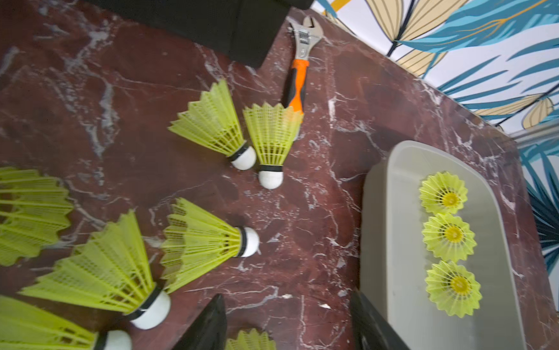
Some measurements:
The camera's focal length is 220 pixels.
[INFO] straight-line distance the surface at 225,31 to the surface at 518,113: 76.7 cm.
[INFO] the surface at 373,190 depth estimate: 26.7 cm.
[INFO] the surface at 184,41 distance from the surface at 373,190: 27.6 cm.
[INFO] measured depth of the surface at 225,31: 22.9 cm.
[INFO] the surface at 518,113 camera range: 55.1 cm.
